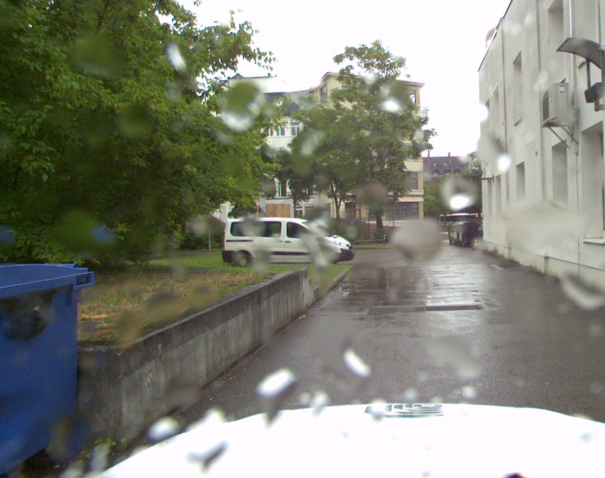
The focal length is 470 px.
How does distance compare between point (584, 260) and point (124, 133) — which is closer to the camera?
point (124, 133)

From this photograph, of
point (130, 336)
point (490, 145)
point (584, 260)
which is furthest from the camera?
point (490, 145)

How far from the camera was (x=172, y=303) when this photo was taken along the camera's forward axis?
528 centimetres

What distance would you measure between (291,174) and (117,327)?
29.6m

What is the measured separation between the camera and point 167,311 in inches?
190

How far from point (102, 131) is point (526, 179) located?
11338mm

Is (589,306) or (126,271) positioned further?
(126,271)

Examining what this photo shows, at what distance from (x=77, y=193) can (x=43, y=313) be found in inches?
213

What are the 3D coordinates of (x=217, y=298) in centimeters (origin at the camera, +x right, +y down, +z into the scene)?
(-92, 67, 582)

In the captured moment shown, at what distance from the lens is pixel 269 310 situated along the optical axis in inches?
266

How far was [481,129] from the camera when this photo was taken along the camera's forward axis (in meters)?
21.7

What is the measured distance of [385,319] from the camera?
776 cm

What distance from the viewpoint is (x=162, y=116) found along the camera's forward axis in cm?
744

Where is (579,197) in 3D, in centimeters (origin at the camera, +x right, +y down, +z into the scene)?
(591, -87, 914)

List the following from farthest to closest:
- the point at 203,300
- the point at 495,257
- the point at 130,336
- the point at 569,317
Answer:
1. the point at 495,257
2. the point at 569,317
3. the point at 203,300
4. the point at 130,336

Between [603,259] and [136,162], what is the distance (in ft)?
26.5

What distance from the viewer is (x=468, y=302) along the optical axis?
893 centimetres

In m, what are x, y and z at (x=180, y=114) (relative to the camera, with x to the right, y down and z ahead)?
(-1.96, -2.08, 8.51)

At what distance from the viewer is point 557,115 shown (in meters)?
9.08

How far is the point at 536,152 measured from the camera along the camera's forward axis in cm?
1192

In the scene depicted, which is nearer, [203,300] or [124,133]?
[203,300]

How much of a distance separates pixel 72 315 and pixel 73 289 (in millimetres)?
168

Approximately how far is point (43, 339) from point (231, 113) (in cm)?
699
